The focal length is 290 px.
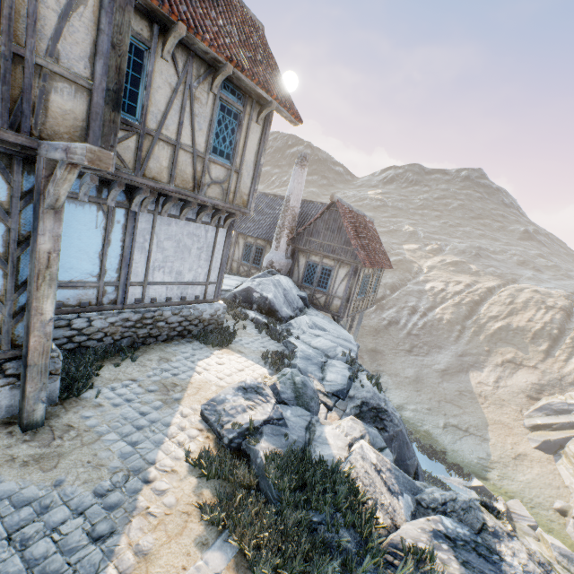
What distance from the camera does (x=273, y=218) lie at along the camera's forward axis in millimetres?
18922

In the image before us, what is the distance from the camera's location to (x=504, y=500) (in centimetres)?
1823

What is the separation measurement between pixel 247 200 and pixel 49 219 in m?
5.34

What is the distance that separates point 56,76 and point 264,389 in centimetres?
572

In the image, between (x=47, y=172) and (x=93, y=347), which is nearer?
(x=47, y=172)

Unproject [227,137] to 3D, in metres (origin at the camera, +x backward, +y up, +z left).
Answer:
(-7.28, 3.79, 1.51)

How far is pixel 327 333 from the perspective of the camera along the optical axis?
11.3m

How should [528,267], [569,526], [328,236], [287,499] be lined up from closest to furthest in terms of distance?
[287,499] → [328,236] → [569,526] → [528,267]

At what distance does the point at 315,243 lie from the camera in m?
15.8

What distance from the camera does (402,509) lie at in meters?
4.44

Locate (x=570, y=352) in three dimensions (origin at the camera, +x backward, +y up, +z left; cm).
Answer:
(-3206, -736, -3171)

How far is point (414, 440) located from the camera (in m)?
22.3

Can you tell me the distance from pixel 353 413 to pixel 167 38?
346 inches

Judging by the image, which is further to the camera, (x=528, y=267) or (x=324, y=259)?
(x=528, y=267)

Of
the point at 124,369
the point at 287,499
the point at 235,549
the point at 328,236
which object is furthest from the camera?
the point at 328,236

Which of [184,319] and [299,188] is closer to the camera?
[184,319]

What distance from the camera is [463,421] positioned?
2539cm

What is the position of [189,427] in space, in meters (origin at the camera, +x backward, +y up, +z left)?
(-5.14, -2.52, 1.74)

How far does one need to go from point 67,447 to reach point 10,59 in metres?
5.03

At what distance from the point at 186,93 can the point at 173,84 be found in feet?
1.00

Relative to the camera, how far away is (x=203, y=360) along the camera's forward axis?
7551 mm

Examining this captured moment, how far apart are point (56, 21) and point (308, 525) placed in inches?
277

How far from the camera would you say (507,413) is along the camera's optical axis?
2620cm
